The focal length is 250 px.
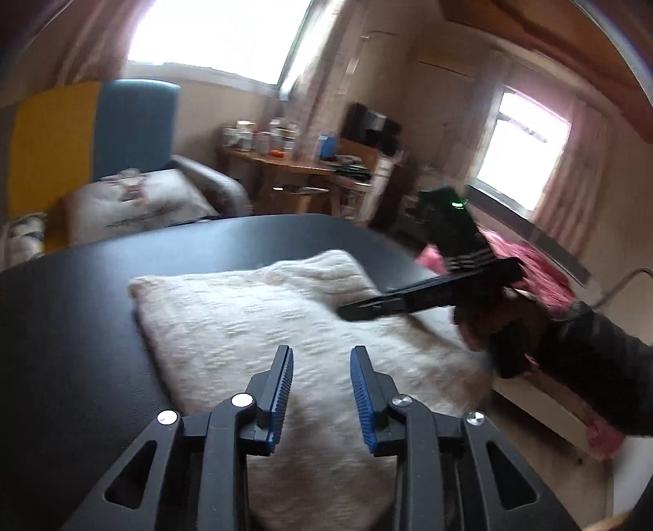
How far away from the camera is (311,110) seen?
4.553 ft

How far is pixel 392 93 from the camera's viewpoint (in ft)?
7.133

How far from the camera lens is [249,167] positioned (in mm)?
1461

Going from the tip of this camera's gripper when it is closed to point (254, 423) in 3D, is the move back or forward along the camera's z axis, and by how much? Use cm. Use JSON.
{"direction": "back", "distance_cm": 5.7}

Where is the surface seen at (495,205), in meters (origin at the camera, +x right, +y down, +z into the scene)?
(1.898, -0.858, 2.147)

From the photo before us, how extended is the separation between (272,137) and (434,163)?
2.009 m

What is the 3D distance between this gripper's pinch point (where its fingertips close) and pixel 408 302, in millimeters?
88

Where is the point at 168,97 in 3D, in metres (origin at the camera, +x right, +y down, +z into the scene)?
(-0.637, -0.779, 0.673)

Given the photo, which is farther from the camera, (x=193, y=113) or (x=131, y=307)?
(x=193, y=113)

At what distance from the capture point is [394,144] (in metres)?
2.187

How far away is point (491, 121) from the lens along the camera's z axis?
1.863 meters

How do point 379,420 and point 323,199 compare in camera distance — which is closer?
point 379,420

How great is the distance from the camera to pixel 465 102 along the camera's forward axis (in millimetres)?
1901

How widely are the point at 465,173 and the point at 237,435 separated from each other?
2980mm

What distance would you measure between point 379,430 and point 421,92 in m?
3.272

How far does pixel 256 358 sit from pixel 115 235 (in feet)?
2.344

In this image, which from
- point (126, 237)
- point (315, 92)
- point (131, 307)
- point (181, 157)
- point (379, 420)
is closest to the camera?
point (379, 420)

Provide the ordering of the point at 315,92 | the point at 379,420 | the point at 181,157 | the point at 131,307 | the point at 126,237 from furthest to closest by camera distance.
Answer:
the point at 315,92 > the point at 181,157 > the point at 126,237 > the point at 131,307 > the point at 379,420

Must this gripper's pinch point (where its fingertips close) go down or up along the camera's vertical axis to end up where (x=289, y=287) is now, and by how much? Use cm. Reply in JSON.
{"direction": "up", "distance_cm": 3.1}

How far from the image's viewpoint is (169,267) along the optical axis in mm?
305

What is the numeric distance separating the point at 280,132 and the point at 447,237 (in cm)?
138.6

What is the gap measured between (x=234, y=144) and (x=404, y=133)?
214.9 cm

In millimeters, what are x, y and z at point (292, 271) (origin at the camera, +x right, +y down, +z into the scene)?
(-31, -13, 264)

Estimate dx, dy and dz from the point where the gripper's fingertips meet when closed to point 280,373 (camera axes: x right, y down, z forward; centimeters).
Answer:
(-1.7, 0.3, -3.0)

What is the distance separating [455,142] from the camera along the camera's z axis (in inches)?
85.55

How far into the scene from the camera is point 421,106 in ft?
7.210
